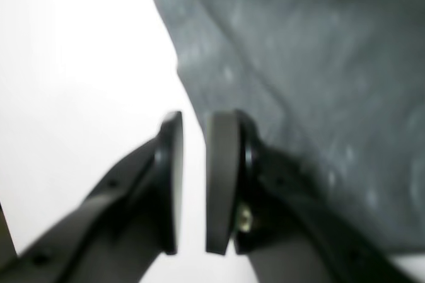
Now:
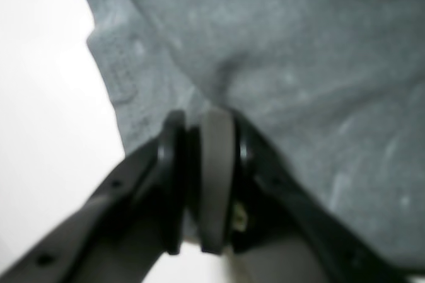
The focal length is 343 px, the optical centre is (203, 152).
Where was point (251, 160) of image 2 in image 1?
on the gripper
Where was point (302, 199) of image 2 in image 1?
on the gripper
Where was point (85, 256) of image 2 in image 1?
on the gripper
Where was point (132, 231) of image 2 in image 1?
on the gripper
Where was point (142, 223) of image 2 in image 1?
on the gripper
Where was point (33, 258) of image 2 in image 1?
on the gripper
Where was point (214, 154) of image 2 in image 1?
moved
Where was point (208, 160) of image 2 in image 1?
moved
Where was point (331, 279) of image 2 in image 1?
on the gripper
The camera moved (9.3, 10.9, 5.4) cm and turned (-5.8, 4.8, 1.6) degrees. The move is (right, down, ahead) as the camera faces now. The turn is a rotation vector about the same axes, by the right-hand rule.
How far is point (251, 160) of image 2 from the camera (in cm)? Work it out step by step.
Match in image 1: it moves with the camera, so can't triangulate
Estimated depth ≈ 8.7 cm
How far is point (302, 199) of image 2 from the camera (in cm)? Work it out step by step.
Match in image 1: it moves with the camera, so can't triangulate
Estimated depth ≈ 7.4 cm
